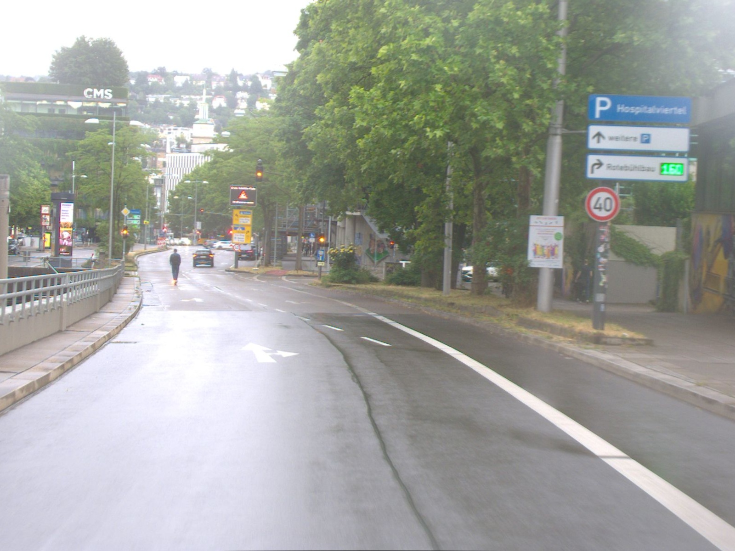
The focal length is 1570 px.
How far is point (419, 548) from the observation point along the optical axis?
26.8 ft

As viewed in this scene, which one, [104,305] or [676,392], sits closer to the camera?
[676,392]

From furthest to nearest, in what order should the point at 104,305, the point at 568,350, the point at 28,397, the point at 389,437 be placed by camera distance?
the point at 104,305 → the point at 568,350 → the point at 28,397 → the point at 389,437

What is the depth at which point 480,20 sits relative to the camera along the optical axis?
3538 cm

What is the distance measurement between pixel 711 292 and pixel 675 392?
2908 cm

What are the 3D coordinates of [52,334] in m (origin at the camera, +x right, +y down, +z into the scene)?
(-4.90, 0.92, 24.44)

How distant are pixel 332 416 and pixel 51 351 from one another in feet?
26.0

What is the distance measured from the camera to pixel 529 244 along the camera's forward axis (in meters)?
37.8

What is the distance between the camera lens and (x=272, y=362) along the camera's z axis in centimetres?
2179

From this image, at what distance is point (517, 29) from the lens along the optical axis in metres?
33.3

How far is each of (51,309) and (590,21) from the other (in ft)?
67.1

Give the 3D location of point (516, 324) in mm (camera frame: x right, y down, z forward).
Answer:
(3121, 1015, 33015)

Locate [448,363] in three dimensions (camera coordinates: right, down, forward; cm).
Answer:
(116, 125, 2254)

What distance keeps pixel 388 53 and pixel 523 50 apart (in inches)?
241

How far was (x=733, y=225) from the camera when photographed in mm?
43182

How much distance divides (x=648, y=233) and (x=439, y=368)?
1867 inches

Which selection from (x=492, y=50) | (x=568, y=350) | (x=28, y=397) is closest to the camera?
(x=28, y=397)

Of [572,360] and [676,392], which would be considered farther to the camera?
[572,360]

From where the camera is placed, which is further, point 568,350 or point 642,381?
point 568,350

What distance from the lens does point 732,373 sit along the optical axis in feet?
66.5

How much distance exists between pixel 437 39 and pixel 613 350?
11.0 m

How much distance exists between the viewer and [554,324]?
31.5m

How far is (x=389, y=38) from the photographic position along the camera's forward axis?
1514 inches
